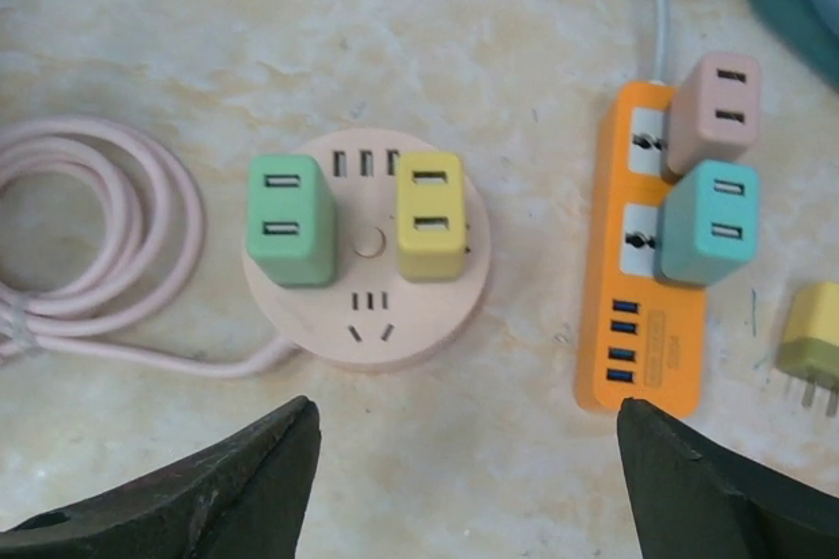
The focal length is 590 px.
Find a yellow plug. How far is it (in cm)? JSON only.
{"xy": [431, 175], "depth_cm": 21.8}
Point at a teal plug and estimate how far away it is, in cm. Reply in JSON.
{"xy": [709, 213], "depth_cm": 22.3}
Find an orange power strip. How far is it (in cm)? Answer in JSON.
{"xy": [642, 314], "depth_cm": 26.1}
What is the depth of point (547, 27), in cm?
31.6
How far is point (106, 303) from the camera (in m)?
0.26
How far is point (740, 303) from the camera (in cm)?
29.9
